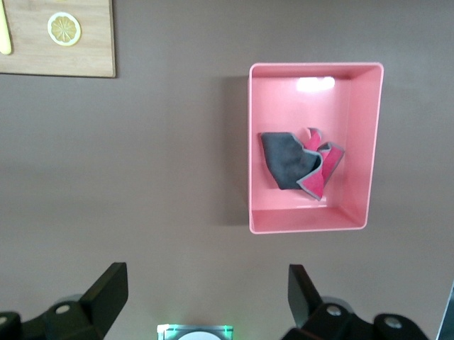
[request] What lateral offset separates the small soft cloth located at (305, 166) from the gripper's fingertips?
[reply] Best guess: 17.3cm to the right.
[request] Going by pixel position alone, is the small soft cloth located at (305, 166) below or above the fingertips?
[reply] In the picture, the small soft cloth located at (305, 166) is above the fingertips.
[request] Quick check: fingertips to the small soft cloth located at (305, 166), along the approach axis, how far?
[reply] Still 40.7cm.
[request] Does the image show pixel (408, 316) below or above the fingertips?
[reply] Pixel (408, 316) appears below the fingertips in the image.
